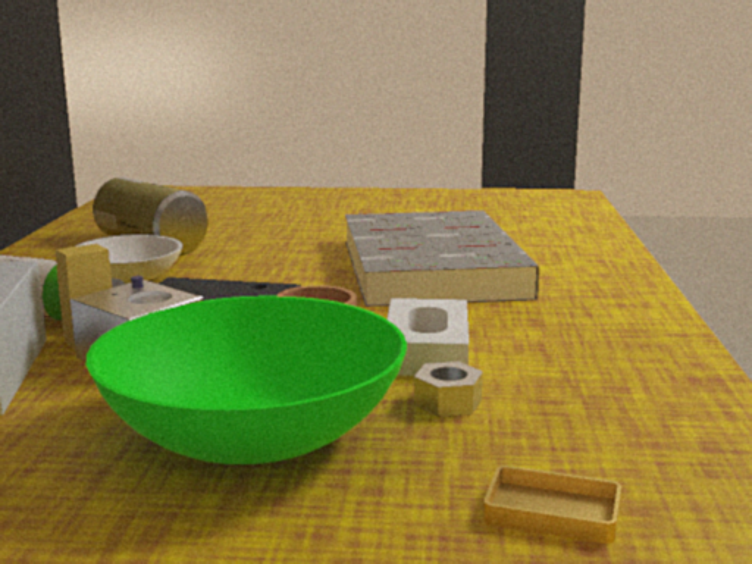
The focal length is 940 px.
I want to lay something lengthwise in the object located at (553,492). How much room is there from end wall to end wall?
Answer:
6.0cm.
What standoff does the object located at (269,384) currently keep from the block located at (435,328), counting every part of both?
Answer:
3.6cm.
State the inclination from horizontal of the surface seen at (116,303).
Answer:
0°.
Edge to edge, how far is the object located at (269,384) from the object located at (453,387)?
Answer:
2.6cm.
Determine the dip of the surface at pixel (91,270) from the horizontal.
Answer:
90°.
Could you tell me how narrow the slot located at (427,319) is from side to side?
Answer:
2.9cm.
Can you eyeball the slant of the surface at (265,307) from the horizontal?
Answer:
72°.
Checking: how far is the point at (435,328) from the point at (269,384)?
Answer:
15.8cm.
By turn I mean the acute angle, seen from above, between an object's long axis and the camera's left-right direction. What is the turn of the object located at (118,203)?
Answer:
44°.
